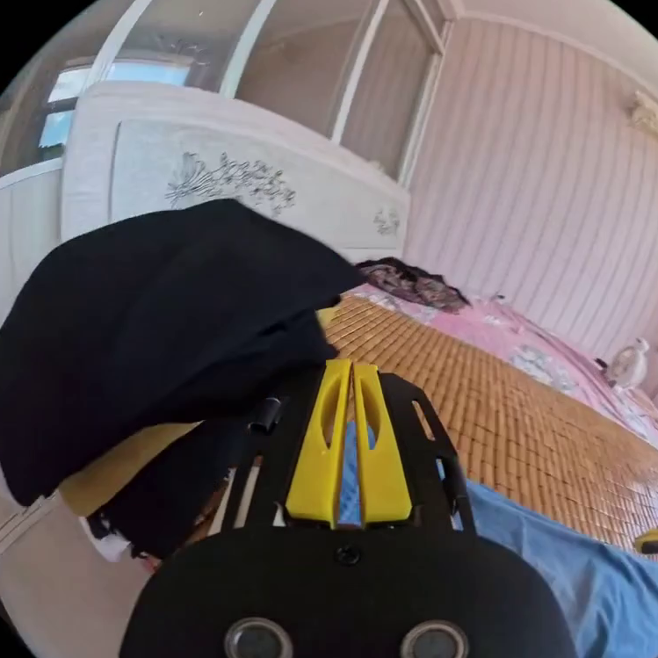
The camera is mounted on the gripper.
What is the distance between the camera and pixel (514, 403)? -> The camera is 515 mm from pixel (514, 403).
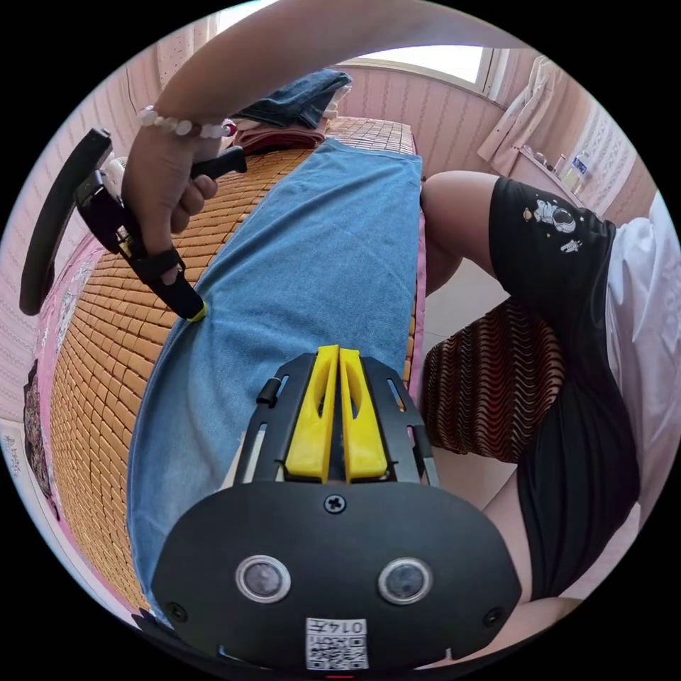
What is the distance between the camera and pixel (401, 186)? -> The camera is 300 mm from pixel (401, 186).
